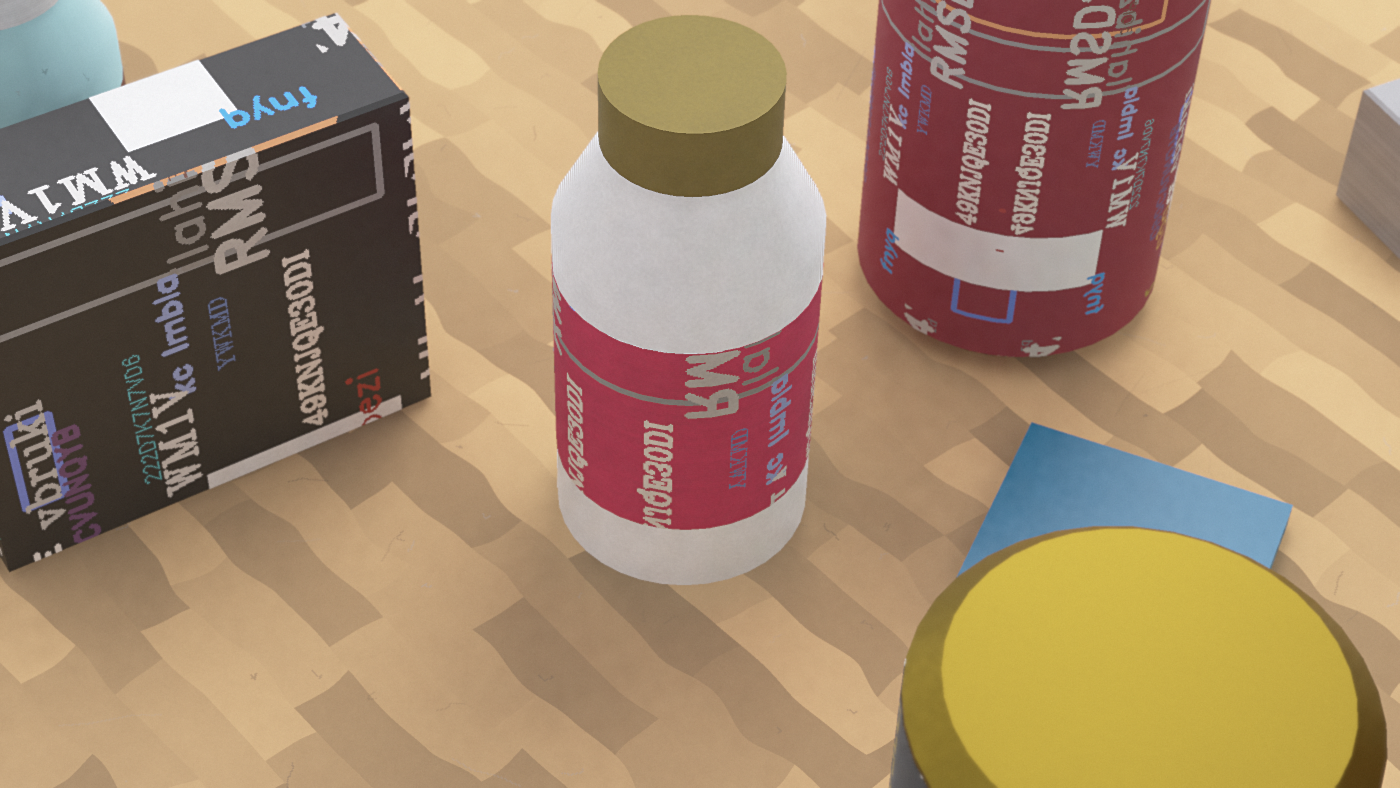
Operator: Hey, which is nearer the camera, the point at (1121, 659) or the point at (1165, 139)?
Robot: the point at (1121, 659)
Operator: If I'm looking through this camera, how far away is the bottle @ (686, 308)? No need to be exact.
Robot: ~42 cm
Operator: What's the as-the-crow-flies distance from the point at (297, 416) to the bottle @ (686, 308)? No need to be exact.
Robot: ~10 cm
